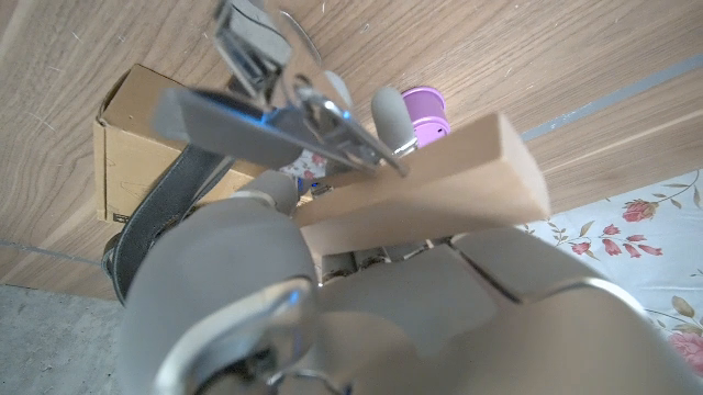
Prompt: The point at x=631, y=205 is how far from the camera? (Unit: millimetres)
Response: Around 432 mm

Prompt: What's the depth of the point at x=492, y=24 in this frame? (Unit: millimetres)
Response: Around 203 mm

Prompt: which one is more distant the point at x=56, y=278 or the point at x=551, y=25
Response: The point at x=56, y=278

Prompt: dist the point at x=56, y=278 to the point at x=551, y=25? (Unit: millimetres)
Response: Around 868 mm

